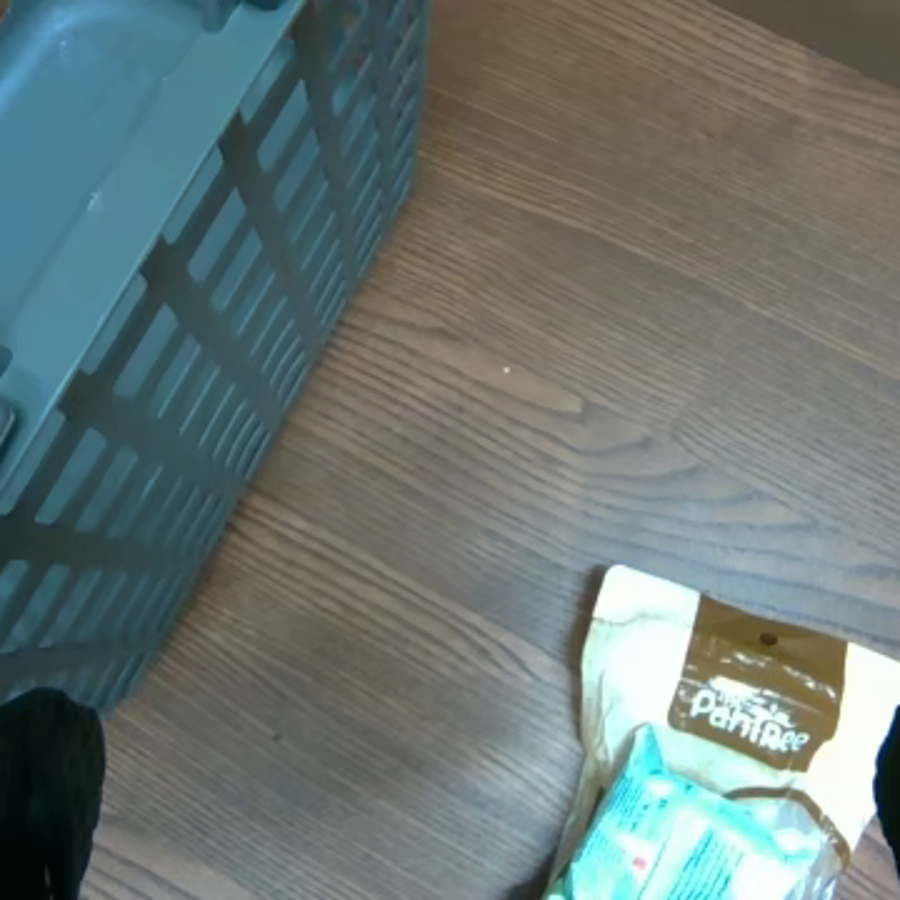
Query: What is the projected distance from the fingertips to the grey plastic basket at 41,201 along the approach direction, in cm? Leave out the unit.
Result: 37.1
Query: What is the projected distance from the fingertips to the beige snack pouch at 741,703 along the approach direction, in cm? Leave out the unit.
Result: 20.0
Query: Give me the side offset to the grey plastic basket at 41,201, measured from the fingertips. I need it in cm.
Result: 23.3 to the left
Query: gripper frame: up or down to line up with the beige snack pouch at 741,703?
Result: down
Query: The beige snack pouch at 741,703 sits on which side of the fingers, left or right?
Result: right
